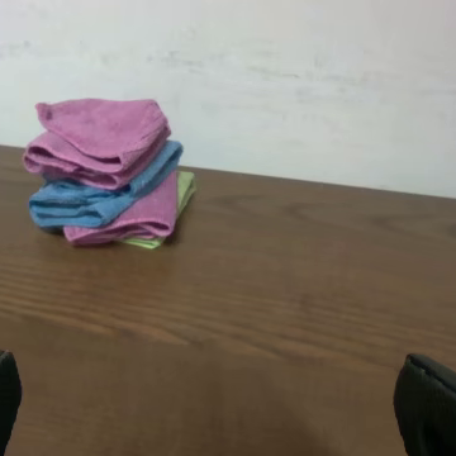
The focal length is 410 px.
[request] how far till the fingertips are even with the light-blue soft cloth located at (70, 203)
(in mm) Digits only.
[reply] 304
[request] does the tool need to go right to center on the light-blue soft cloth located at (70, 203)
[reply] no
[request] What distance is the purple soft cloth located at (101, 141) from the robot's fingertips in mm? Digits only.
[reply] 342
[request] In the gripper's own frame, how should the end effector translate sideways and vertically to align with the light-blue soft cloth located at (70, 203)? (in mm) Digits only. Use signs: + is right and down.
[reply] (-132, 84)
